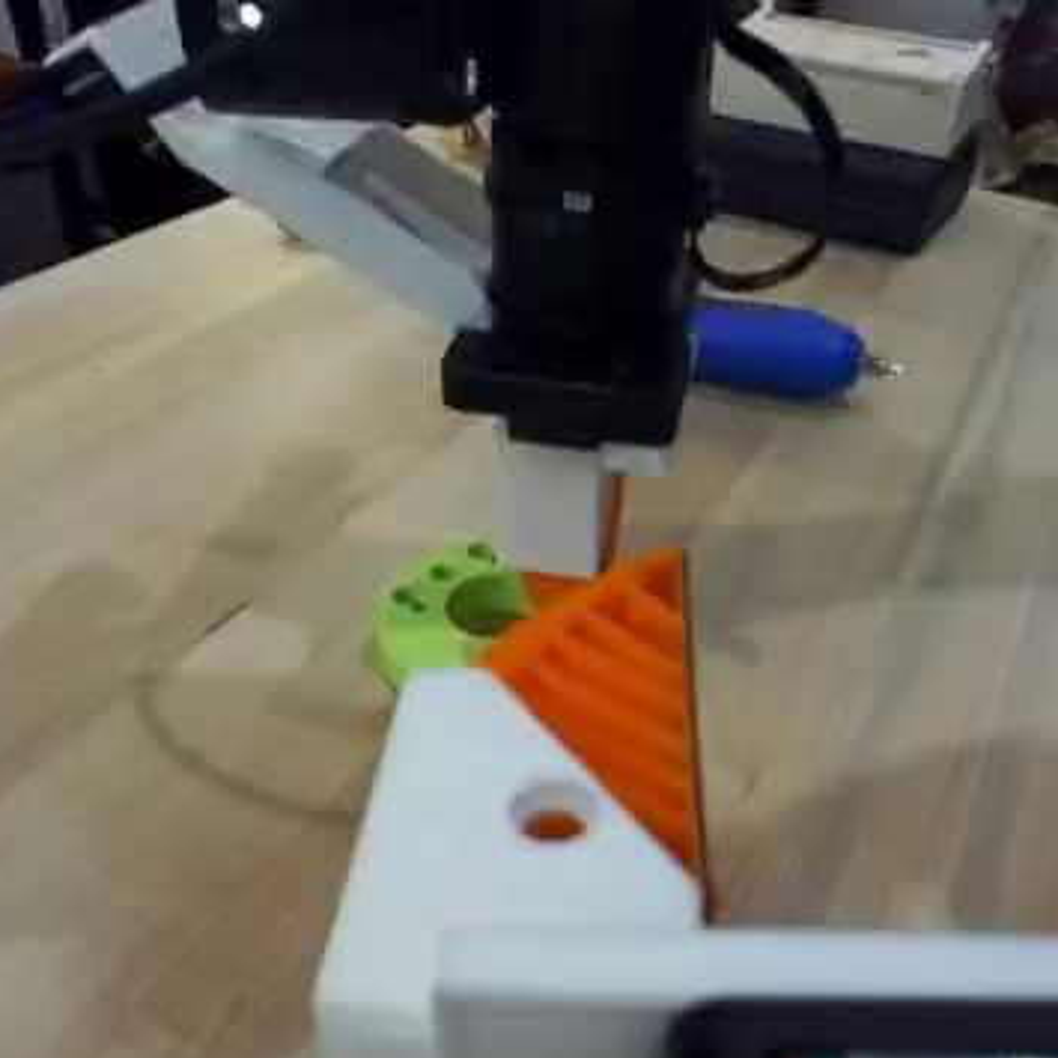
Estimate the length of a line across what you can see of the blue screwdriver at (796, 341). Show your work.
Actual span ≈ 4.7 cm
Edges: (790, 396), (801, 307)
Span in pixels = √((801 - 790)² + (396 - 307)²) = 90 px
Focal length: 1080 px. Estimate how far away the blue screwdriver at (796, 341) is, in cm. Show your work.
Distance from the camera = focal length × actual span / span in pixels = 1080 × 4.7 / 90 = 56.4 cm
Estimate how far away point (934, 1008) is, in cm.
9.8
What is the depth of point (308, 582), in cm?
43.4
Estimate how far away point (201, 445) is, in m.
0.508
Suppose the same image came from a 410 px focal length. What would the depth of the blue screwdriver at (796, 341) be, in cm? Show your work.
Distance from the camera = focal length × actual span / span in pixels = 410 × 4.7 / 90 = 21.4 cm
